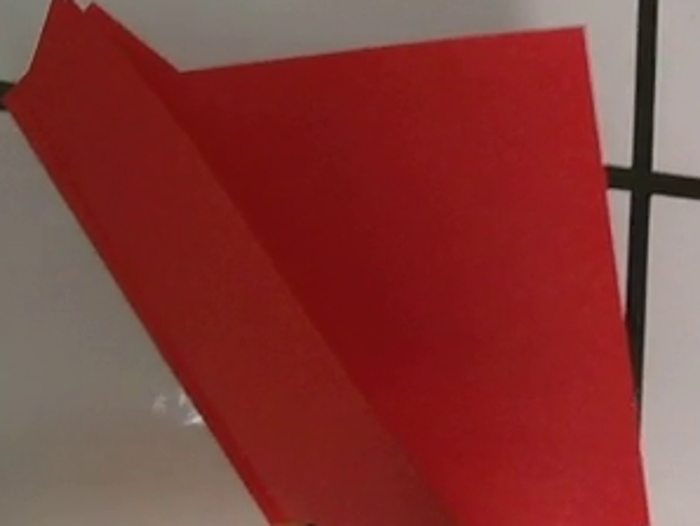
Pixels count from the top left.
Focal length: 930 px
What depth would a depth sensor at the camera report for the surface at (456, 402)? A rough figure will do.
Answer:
0.13 meters
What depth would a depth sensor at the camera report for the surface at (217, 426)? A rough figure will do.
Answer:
0.13 meters
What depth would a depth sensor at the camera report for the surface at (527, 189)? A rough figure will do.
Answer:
0.14 meters
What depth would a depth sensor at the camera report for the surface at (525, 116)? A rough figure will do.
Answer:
0.14 meters
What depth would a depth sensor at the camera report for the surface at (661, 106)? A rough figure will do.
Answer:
0.15 meters
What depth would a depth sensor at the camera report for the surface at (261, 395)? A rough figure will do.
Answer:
0.12 meters
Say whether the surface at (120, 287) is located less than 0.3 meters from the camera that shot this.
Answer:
yes
